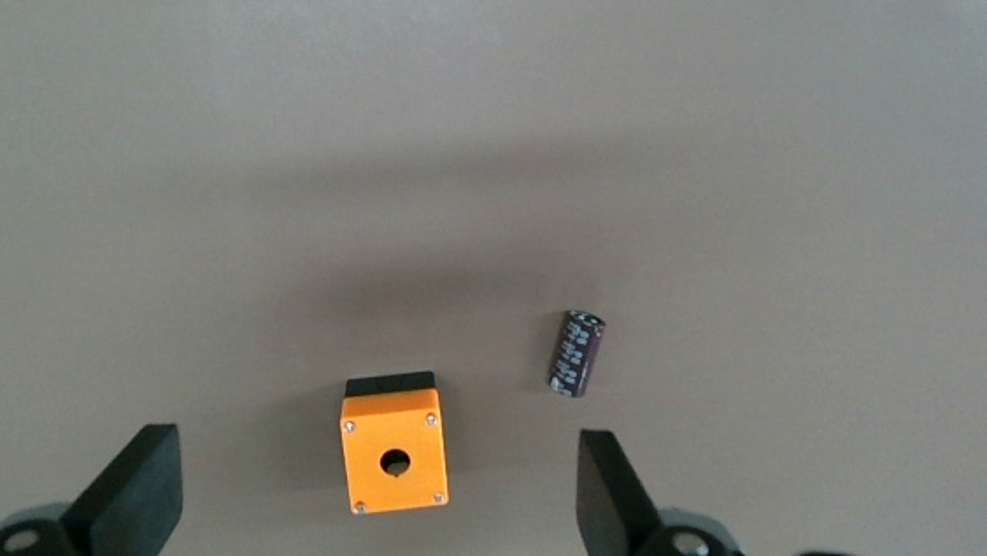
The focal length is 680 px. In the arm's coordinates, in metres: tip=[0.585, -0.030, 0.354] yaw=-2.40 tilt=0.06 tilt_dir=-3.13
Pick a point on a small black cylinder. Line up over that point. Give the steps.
Small black cylinder: pixel (579, 335)
Going straight down, the gripper lands at: (388, 203)
Gap right in the image ≈ 0.145 m
Gap up in the image ≈ -0.104 m
Image right, in the arm's axes = (cos(yaw), sin(yaw)) = (cos(-2.40), sin(-2.40)) = (-0.737, -0.675)
Image up, in the arm's axes = (-sin(yaw), cos(yaw)) = (0.675, -0.737)
Move = gap right × image right + gap up × image up = 0.145 × (-0.737, -0.675) + (-0.104) × (0.675, -0.737) = (-0.177, -0.021) m
New position = tip + move = (0.585, -0.030) + (-0.177, -0.021) = (0.408, -0.051) m
Length of the move = √((-0.177)² + (-0.021)²) = 0.178 m
Lined up already (within 0.02 m)? 0.178 ≥ 0.02, so no
